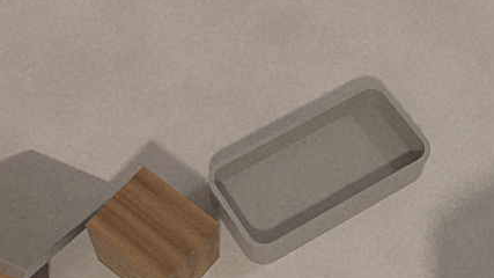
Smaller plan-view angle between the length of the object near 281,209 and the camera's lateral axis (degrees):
32
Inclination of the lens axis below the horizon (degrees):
59
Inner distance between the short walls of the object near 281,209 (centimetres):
11
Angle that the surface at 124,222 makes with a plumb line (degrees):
90
